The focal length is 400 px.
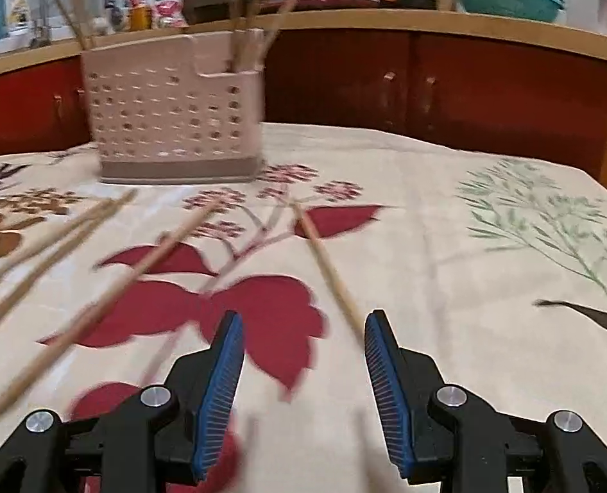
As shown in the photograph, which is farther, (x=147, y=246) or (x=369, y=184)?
(x=369, y=184)

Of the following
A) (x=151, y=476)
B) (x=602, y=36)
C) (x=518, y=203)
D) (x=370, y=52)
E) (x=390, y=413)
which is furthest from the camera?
(x=370, y=52)

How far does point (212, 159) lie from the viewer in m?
0.38

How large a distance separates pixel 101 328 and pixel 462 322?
7.88 inches

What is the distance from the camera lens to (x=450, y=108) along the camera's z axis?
648 millimetres

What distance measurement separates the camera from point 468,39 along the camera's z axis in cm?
56.5

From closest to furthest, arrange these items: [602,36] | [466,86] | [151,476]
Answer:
1. [151,476]
2. [602,36]
3. [466,86]

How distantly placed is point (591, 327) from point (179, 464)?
228mm

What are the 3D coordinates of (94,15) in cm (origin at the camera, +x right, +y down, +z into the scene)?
(-87.3, -93.8, 126.0)

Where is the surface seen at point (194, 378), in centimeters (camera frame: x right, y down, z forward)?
(-2.6, 3.2, 8.9)

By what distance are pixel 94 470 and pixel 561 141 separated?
706 mm

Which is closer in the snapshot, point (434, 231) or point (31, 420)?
point (31, 420)

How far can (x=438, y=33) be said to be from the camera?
59.4cm

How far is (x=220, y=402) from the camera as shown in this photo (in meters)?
0.09

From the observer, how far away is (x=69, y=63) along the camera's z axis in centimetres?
79.7

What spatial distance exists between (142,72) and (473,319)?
34.7 cm

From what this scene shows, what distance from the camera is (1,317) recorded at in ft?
0.65

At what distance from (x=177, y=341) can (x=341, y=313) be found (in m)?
0.09

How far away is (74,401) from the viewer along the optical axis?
0.507 ft

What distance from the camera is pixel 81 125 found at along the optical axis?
2.903 feet

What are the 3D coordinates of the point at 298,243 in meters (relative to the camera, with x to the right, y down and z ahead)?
(-0.004, -0.002, 0.281)

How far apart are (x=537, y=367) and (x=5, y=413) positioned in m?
0.26

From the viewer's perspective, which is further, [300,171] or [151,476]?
[300,171]
